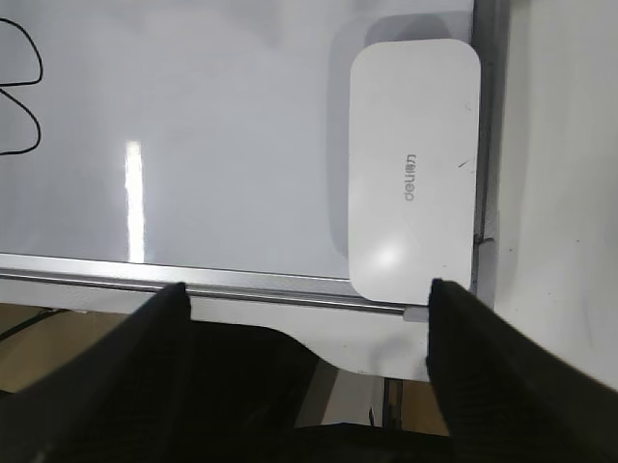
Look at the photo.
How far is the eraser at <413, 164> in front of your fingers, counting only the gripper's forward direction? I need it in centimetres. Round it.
12
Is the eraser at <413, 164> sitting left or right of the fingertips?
right
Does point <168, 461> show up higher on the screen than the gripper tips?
no
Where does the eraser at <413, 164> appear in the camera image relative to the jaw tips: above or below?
above
